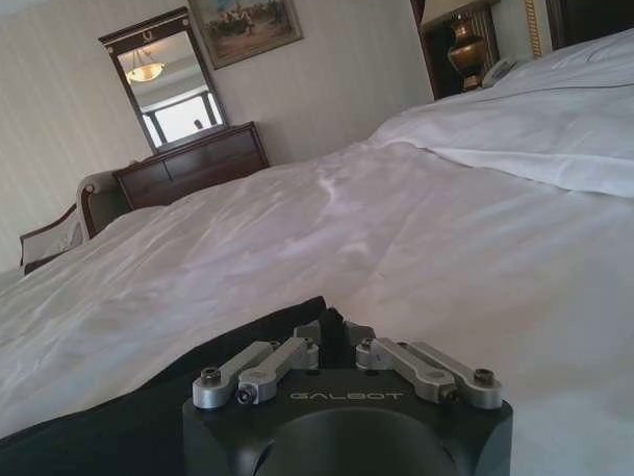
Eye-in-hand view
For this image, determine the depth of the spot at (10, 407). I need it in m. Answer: 0.365m
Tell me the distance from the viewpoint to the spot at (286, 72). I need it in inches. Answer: 136.9in
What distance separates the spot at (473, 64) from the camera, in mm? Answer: 2339mm
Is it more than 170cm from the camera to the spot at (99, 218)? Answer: yes
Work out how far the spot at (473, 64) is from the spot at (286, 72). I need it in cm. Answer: 167.0cm
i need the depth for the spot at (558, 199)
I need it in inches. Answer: 16.2in
